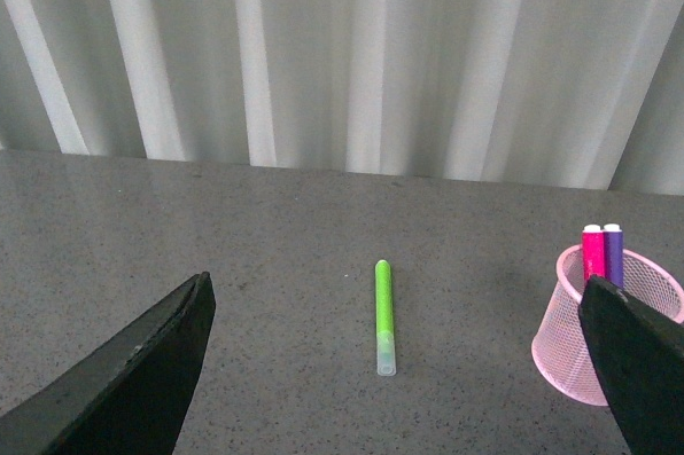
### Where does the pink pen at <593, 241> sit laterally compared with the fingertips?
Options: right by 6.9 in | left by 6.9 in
right by 6.9 in

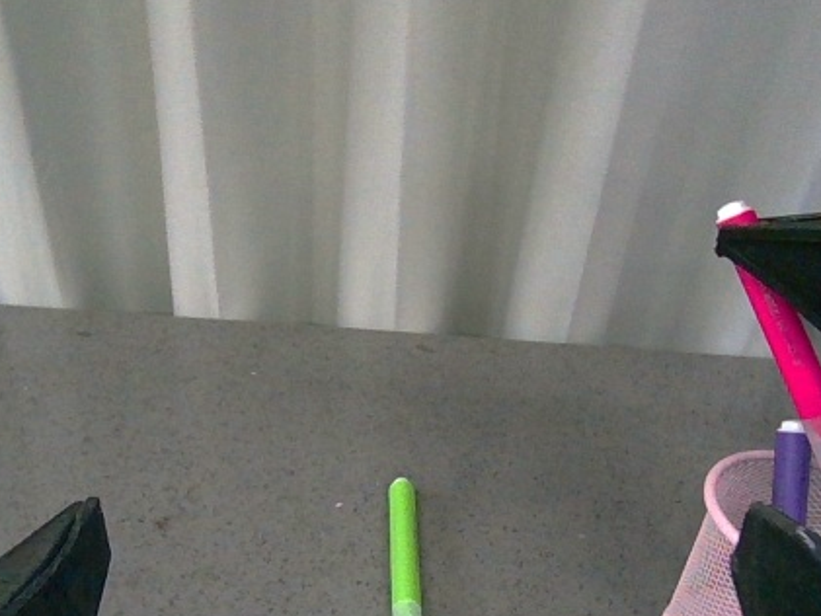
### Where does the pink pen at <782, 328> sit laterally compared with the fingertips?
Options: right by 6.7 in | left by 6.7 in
right by 6.7 in

